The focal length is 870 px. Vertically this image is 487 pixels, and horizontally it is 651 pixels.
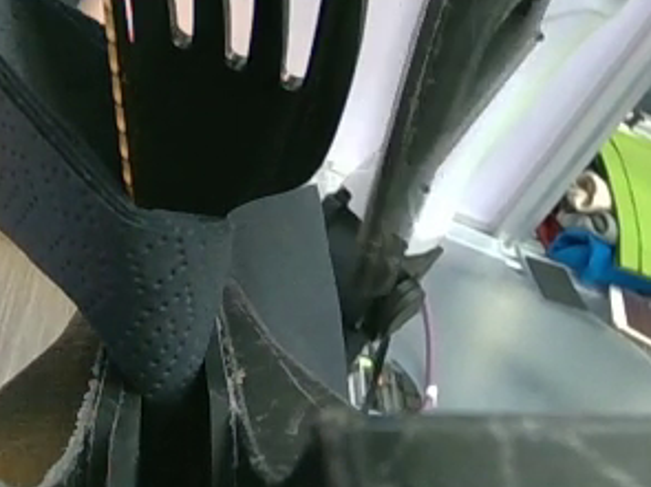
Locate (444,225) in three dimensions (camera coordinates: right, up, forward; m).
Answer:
(0.073, 0.012, 0.566)

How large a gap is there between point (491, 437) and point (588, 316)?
930 mm

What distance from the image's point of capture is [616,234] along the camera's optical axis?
97.4 centimetres

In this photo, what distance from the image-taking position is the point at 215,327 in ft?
0.357

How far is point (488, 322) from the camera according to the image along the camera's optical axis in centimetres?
83.4

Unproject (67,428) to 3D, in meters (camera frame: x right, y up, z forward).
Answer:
(-0.023, -0.017, 0.078)

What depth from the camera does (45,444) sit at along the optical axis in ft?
0.239

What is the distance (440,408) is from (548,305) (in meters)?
0.255

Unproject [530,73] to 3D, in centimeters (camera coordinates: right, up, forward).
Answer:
(11.3, 9.5, 50.0)

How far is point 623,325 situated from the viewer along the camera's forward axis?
3.056 feet

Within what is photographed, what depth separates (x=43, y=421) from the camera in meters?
0.079

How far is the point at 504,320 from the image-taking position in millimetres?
851

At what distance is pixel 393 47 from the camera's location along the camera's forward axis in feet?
2.669

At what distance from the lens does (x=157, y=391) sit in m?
0.095
